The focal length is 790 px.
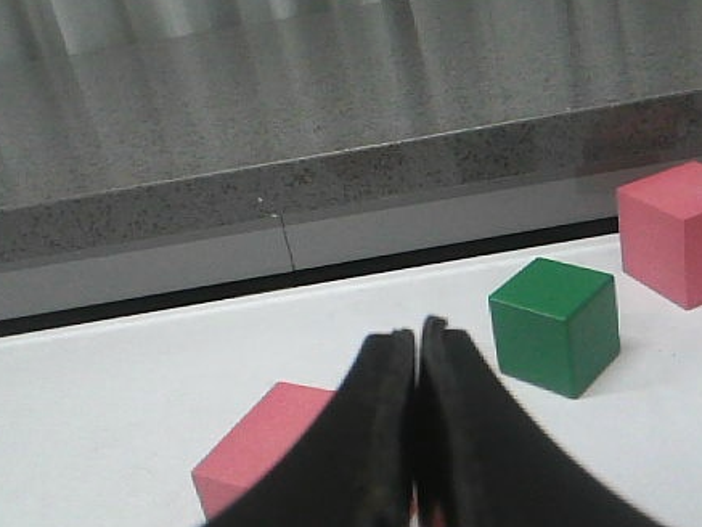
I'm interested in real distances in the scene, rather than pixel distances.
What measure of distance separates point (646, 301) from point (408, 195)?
168mm

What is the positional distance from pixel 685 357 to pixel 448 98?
258 millimetres

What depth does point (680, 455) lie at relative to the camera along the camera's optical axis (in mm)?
357

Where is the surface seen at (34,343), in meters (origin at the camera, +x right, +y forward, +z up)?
(-0.213, 0.567, -0.053)

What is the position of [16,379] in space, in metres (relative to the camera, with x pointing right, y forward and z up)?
(-0.209, 0.530, -0.072)

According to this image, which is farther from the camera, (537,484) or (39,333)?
(39,333)

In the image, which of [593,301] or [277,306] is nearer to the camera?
[593,301]

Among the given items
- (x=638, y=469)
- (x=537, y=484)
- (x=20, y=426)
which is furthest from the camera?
(x=20, y=426)

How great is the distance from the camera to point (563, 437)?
0.382 meters

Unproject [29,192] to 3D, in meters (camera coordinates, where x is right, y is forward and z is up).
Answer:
(-0.218, 0.562, 0.050)

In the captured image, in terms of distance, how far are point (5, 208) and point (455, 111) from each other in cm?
30.5

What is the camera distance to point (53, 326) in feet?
1.976

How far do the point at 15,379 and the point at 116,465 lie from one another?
132 mm

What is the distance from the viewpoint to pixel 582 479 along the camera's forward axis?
0.074 meters

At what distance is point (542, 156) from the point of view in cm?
51.7

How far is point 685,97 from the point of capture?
19.33 inches

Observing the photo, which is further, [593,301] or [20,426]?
[20,426]

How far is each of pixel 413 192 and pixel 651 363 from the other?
19.3 cm

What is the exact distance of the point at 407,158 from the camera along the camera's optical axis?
0.517 meters

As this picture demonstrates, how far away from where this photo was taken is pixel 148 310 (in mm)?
591

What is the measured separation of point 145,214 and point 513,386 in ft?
0.889

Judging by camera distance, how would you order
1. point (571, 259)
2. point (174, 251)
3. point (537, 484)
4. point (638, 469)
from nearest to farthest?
point (537, 484), point (638, 469), point (571, 259), point (174, 251)

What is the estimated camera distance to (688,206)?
433 mm
